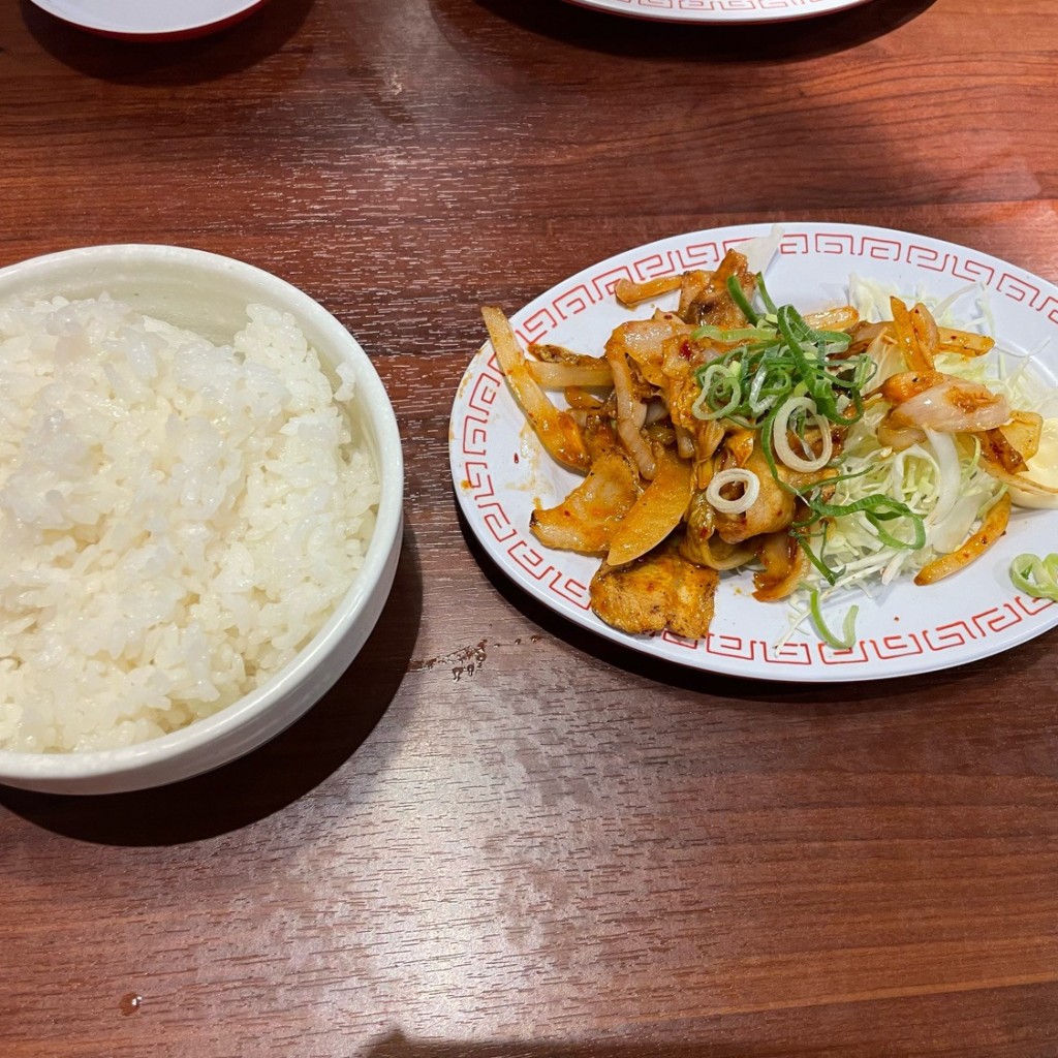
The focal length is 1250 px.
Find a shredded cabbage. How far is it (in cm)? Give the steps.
Pixel: (912, 467)
Edge pixels: (833, 638), (985, 292)
Size in pixels = √((985 - 833)² + (638 - 292)²) = 378 px
True size ≈ 12.0 cm
Distance = focal length × true size / size in pixels = 1250 × 12.0 / 378 = 39.7 cm
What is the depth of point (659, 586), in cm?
36.7
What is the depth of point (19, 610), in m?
0.31
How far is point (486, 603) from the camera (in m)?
0.38
